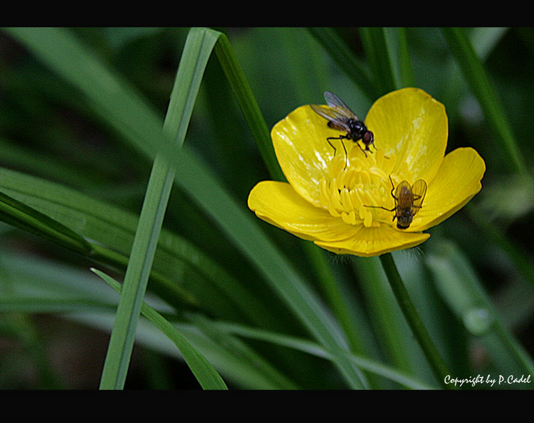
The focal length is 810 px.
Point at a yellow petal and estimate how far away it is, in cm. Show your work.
Pixel: (374, 240)
Endpoints: (317, 244), (429, 235)
Size in pixels = sqrt((429 - 317)^2 + (244 - 235)^2) = 112 px
True size: about 1.1 cm
Depth = focal length * true size / size in pixels = 810 * 1.1 / 112 = 8.0 cm
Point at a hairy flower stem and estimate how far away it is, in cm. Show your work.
Pixel: (415, 321)
Endpoints: (383, 254), (448, 387)
Size in pixels = sqrt((448 - 383)^2 + (387 - 254)^2) = 148 px
True size: about 1.4 cm
Depth = focal length * true size / size in pixels = 810 * 1.4 / 148 = 7.7 cm
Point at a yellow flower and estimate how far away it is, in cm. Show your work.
Pixel: (366, 178)
Endpoints: (248, 200), (476, 154)
Size in pixels = sqrt((476 - 248)^2 + (200 - 154)^2) = 233 px
True size: about 2.4 cm
Depth = focal length * true size / size in pixels = 810 * 2.4 / 233 = 8.3 cm
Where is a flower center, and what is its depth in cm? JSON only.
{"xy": [362, 186], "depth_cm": 8.3}
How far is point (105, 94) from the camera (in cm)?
6.6
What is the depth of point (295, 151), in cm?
8.7
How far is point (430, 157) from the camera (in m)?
0.08
